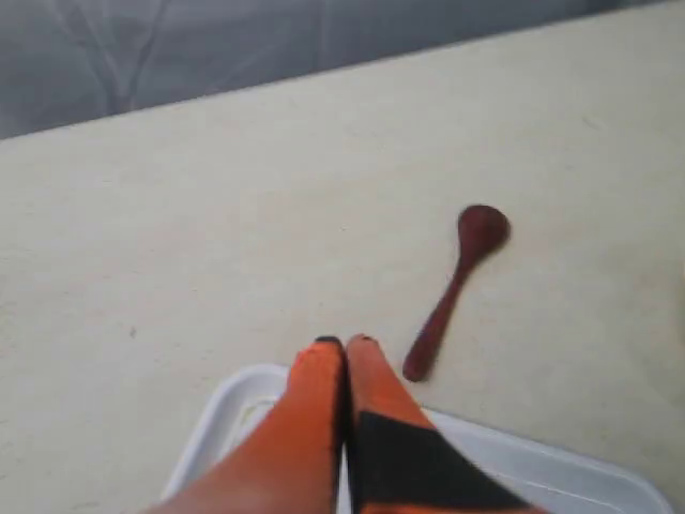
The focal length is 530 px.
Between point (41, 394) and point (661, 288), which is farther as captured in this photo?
point (661, 288)

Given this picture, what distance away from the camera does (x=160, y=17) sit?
576 millimetres

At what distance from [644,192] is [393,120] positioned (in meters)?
0.230

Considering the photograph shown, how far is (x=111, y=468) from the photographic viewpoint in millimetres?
279

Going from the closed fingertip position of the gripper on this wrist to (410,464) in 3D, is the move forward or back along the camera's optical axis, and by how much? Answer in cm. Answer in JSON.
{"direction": "back", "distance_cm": 5.0}

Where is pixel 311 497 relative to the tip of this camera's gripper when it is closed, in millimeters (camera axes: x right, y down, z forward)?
(-5, -1, -58)

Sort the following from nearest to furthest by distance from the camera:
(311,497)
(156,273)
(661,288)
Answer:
(311,497) < (156,273) < (661,288)

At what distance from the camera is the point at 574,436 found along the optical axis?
12.30 inches

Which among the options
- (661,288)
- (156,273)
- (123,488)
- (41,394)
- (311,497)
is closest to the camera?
(311,497)

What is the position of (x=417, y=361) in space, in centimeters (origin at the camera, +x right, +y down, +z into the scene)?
(4.8, 7.9, 32.7)

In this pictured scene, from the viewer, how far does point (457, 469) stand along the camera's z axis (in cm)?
6.9

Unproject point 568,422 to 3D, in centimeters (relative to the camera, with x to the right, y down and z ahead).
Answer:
(13.6, 11.3, 31.8)

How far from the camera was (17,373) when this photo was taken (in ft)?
1.011

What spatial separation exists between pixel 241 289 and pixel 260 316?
25 mm

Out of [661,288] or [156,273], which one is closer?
[156,273]

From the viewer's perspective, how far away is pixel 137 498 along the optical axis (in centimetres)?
27.1

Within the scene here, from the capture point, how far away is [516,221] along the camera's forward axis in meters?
0.427

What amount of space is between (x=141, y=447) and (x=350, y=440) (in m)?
0.229

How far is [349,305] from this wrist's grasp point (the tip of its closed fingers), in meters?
0.240

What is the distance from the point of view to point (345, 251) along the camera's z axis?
1.280ft

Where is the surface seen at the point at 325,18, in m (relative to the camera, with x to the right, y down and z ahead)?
(-0.019, -0.265, 0.654)

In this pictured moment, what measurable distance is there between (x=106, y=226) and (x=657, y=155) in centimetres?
48.8

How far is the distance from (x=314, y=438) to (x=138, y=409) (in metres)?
0.259

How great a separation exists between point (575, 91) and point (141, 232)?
0.457m

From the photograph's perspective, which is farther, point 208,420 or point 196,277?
point 196,277

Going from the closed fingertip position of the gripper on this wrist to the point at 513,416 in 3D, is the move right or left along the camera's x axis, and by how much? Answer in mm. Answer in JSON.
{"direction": "right", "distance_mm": 101}

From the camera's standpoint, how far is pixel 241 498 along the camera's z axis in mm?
61
